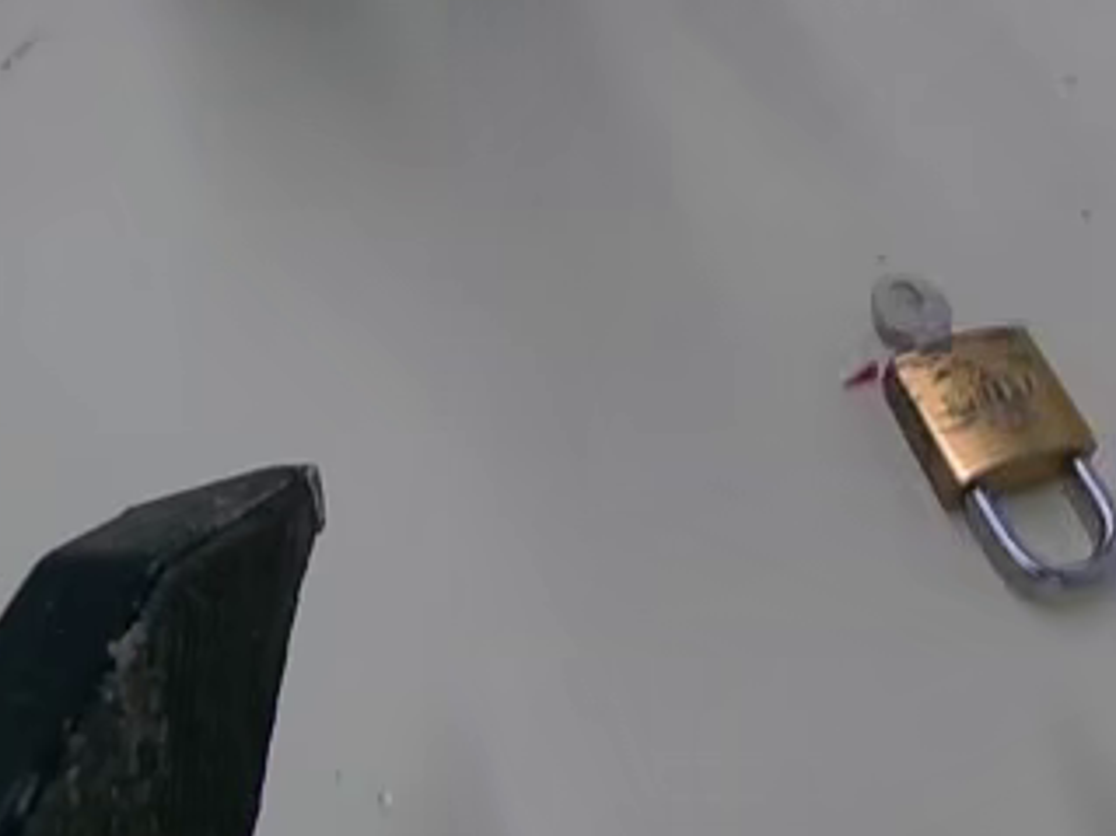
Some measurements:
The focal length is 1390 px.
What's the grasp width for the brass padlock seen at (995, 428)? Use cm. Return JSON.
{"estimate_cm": 2.4}
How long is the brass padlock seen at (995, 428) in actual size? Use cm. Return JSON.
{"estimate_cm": 4.0}
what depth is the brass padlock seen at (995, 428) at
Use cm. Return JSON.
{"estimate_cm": 19.7}
